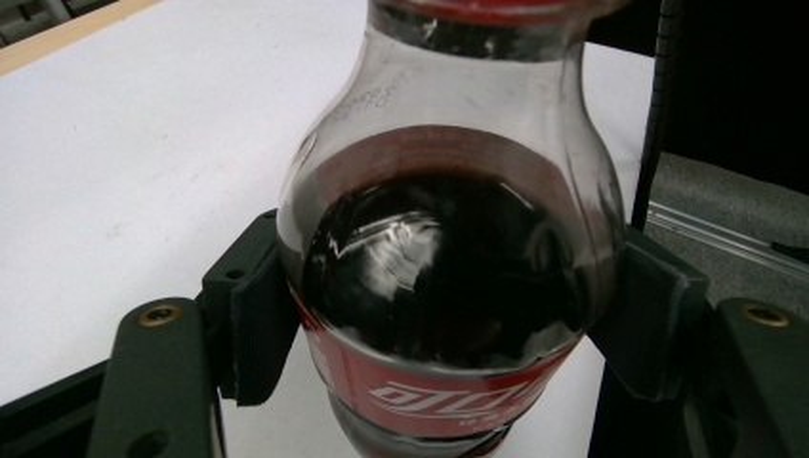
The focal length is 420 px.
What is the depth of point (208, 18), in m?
0.42
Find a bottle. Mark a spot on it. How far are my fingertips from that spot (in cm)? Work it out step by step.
Where the fingertips would meet: at (441, 236), depth ≈ 11.2 cm
Bottle: at (451, 212), depth ≈ 6.7 cm
Forward = object depth - fingertip depth = 6.7 - 11.2 = -4.5 cm
Right of the fingertips ≈ -0.2 cm
Down from the fingertips ≈ -0.5 cm
Straight-line distance = sqrt(forward^2 + right^2 + down^2) = sqrt((-4.5)^2 + (-0.2)^2 + (-0.5)^2) = 4.5 cm
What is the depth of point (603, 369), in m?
0.20
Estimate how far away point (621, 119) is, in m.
0.33
